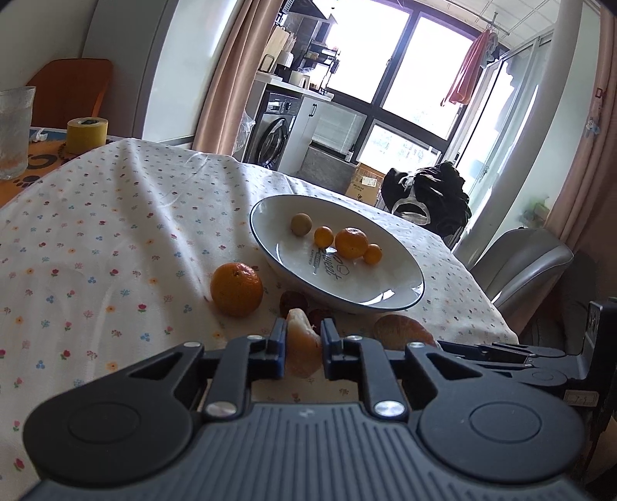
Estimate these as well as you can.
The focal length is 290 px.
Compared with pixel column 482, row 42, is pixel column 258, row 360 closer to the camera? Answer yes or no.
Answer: yes
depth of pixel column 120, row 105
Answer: 754 millimetres
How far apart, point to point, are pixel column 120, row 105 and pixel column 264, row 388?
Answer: 1057 millimetres
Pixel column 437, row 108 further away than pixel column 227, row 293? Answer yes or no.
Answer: yes
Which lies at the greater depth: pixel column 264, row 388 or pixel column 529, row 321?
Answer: pixel column 529, row 321
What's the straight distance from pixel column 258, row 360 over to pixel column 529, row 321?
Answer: 1494 millimetres
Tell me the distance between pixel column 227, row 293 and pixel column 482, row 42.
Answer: 2508 millimetres
